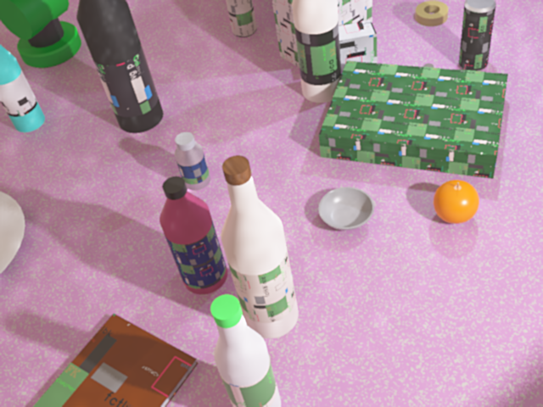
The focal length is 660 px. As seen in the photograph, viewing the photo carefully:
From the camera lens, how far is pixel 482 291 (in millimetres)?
920

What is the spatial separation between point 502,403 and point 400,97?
53.3cm

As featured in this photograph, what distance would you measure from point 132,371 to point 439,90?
674 millimetres

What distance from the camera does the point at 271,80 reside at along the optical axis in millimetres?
1295

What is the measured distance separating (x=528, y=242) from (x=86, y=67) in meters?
0.946

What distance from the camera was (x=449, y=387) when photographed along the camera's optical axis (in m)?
0.834

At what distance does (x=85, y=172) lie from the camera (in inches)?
46.74

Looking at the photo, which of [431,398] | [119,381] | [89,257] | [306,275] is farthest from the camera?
[89,257]

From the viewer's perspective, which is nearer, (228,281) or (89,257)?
(228,281)

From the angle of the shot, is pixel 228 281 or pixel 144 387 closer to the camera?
pixel 144 387

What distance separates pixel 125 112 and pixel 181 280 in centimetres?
37.0

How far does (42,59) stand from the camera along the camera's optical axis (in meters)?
1.403

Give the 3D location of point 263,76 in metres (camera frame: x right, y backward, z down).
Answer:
(-0.016, -1.305, -0.249)

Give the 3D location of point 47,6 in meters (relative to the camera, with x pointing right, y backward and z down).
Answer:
(-0.457, -1.353, -0.401)

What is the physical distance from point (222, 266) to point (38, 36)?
29.21 inches

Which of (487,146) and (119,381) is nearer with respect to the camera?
(119,381)

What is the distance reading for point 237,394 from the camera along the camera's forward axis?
76.7cm

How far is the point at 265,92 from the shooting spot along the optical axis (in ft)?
4.170

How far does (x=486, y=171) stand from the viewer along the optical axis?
1.045m

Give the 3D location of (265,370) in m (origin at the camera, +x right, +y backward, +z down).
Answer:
(-0.006, -0.755, 0.190)

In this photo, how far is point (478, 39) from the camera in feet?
3.852

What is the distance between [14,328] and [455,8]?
103.6cm

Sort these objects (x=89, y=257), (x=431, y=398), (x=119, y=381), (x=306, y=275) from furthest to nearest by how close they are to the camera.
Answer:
(x=89, y=257) > (x=306, y=275) > (x=119, y=381) > (x=431, y=398)
